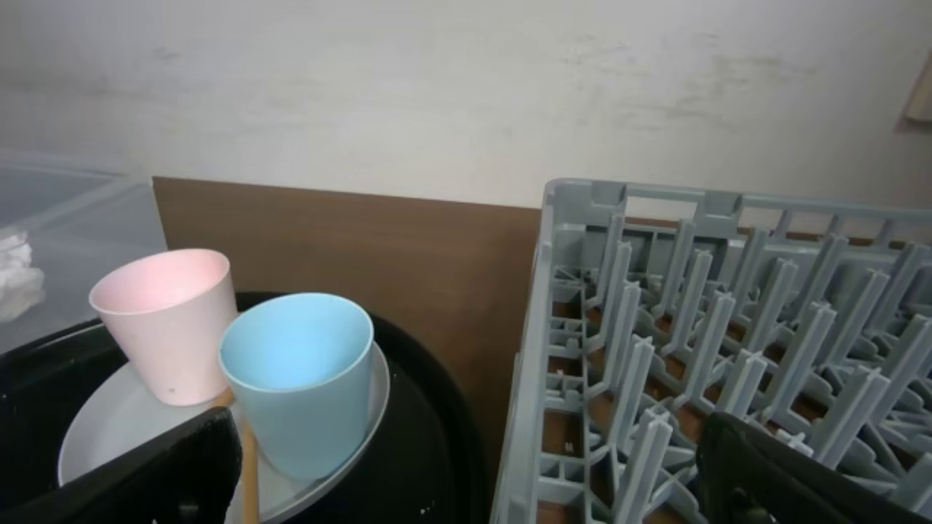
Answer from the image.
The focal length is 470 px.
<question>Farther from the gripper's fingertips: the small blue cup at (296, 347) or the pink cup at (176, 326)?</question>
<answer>pink cup</answer>
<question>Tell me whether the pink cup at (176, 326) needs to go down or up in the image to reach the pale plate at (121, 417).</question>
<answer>down</answer>
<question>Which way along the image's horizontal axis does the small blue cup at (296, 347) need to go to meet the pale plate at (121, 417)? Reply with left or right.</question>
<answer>left</answer>
